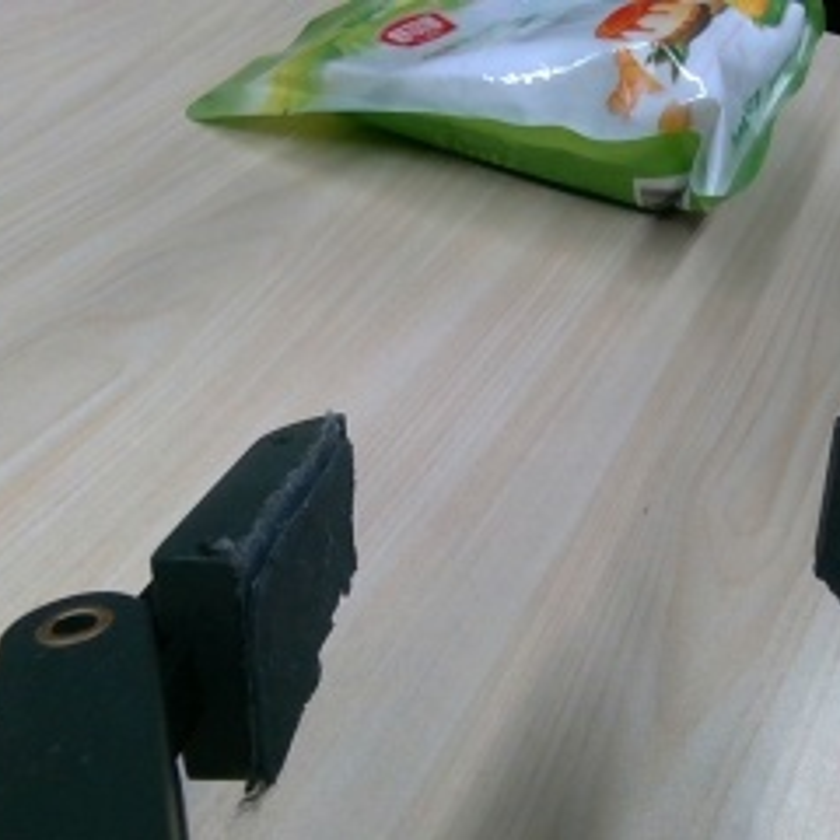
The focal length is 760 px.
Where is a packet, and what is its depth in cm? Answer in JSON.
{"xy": [617, 96], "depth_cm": 22.9}
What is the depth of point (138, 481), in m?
0.178
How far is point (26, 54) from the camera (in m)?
0.304
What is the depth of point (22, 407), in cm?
19.0
